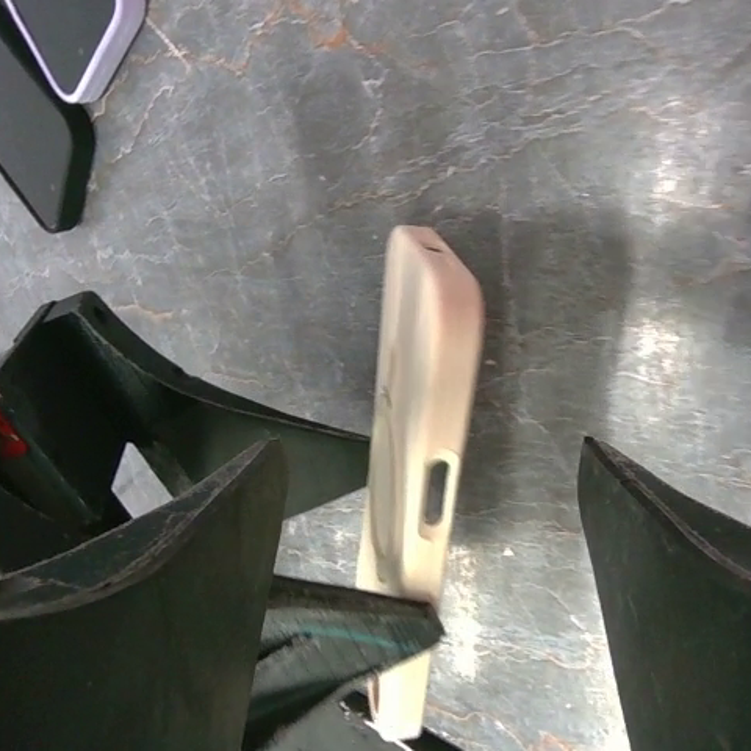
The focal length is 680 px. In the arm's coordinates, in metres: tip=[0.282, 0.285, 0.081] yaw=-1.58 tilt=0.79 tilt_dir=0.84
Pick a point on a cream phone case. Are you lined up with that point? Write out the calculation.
Cream phone case: pixel (431, 332)
Where the gripper would land if it went straight down: (463, 435)
Offset right in the image ≈ -0.008 m
Offset up in the image ≈ 0.024 m
Image right, in the arm's axes = (cos(yaw), sin(yaw)) = (cos(-1.58), sin(-1.58)) = (-0.009, -1.000)
Image up, in the arm's axes = (-sin(yaw), cos(yaw)) = (1.000, -0.009)
Move = offset right · image right + offset up · image up = -0.008 · (-0.009, -1.000) + 0.024 · (1.000, -0.009) = (0.024, 0.008) m
New position = tip + move = (0.282, 0.285) + (0.024, 0.008) = (0.306, 0.293) m
Length of the move = √(0.024² + 0.008²) = 0.025 m
Lined up (within 0.02 m)? 0.025 ≥ 0.02, so no
